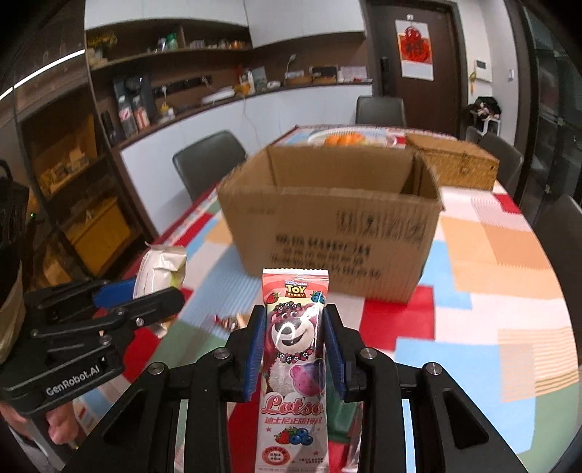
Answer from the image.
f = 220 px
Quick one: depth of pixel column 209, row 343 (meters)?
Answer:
0.260 meters
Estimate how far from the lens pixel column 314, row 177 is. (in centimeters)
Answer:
33.6 centimeters
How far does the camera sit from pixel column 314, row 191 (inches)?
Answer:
7.6 inches
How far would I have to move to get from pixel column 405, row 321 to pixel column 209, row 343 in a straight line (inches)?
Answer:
9.8 inches
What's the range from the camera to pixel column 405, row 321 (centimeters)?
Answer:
24.0 centimeters
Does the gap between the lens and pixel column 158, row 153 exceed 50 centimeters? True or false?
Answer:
True
